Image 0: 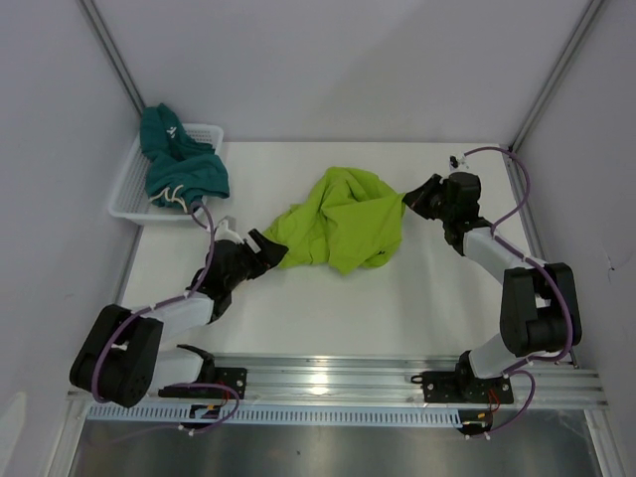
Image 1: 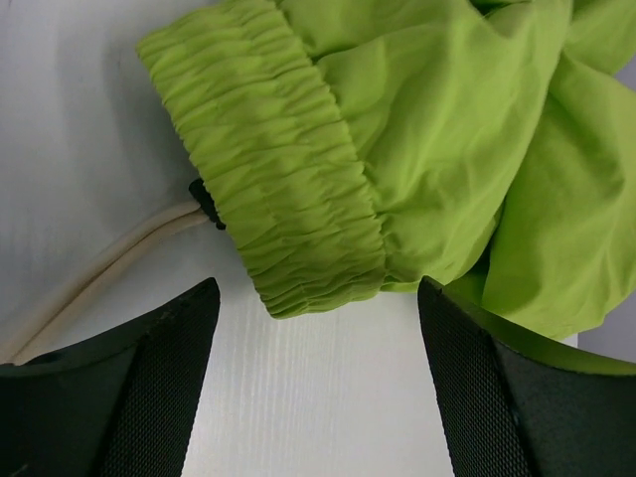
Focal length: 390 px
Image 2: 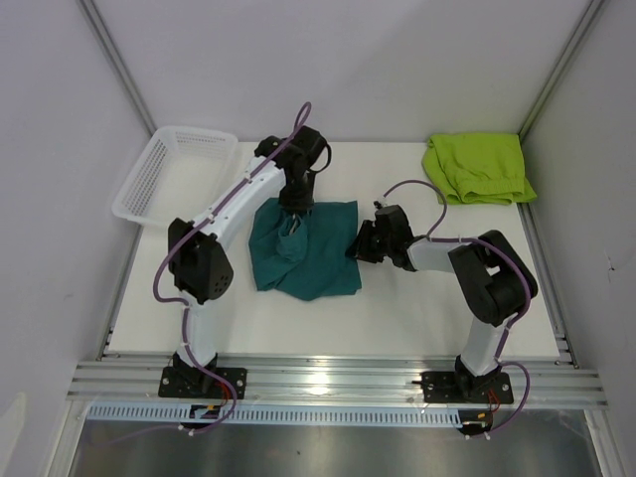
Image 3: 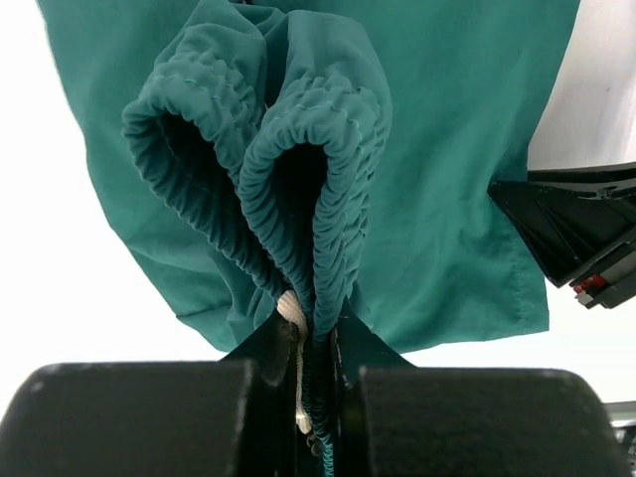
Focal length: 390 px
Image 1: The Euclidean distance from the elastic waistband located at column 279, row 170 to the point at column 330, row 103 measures 2.8 centimeters.
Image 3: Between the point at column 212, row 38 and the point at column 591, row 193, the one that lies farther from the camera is the point at column 591, row 193.
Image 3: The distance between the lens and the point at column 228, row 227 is 11.6 centimeters.
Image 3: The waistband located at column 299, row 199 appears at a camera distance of 10.5 centimeters.
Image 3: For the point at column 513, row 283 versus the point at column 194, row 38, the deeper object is the point at column 513, row 283.
